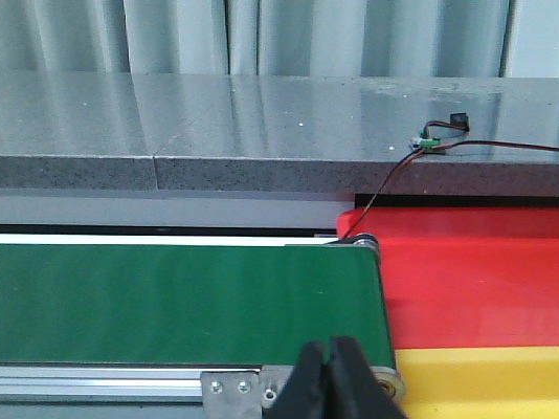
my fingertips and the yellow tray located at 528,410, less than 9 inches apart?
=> nope
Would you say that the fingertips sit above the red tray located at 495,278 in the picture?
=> Nope.
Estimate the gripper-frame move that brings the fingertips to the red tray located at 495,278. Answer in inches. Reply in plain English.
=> The hand-frame displacement from the fingertips to the red tray located at 495,278 is 6.5 inches to the right, 5.7 inches down and 14.6 inches forward.
